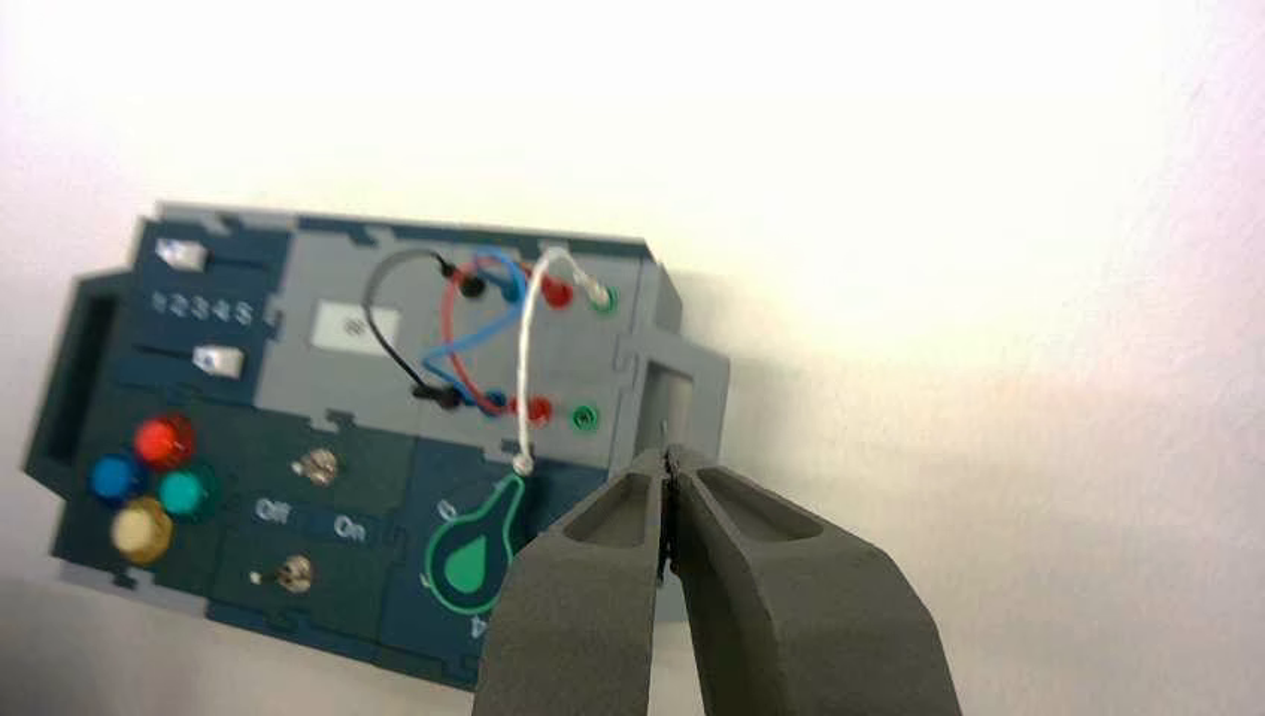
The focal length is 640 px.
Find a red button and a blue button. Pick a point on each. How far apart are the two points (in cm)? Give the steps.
Red button: at (164, 433), depth ≈ 33.8 cm
Blue button: at (117, 470), depth ≈ 34.2 cm
Difference across the image ≈ 3.5 cm
Depth difference = 34.2 - 33.8 = 0.4 cm
Straight-line distance = √(difference across the image² + depth difference²) = √(3.5² + 0.4²) = 3.5 cm
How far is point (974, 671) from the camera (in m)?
0.321
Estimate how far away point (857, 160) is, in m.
0.378
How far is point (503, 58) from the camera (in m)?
0.443
